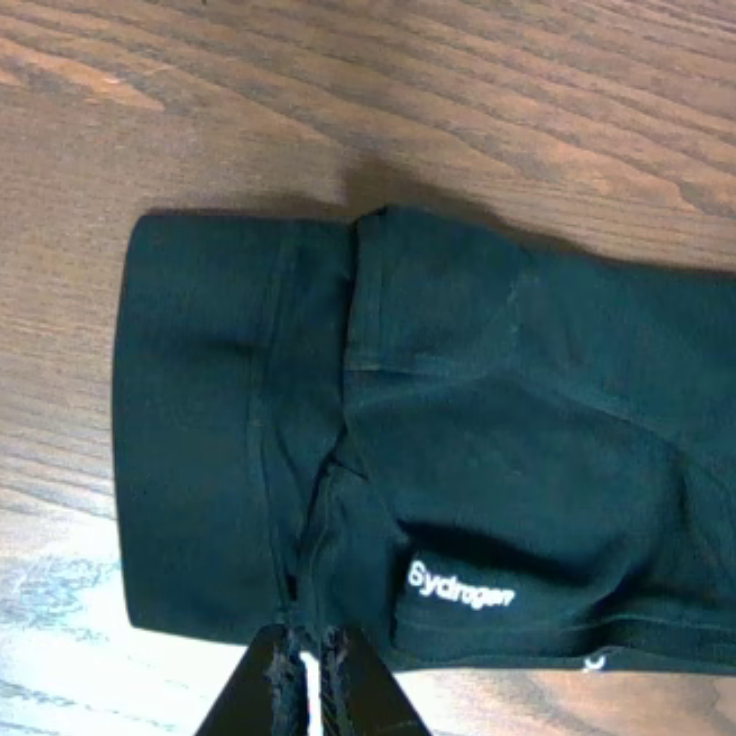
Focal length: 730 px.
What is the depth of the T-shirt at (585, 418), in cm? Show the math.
Real size ≈ 18.3 cm
Edges: (554, 666), (606, 261)
Size in the image = sqrt((606 - 554)^2 + (666 - 261)^2) = 408 px
Depth = focal length * real size / size in the image = 730 * 18.3 / 408 = 32.7 cm
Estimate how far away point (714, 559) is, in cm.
33.4
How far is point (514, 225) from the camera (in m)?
0.33
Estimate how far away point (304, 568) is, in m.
0.31
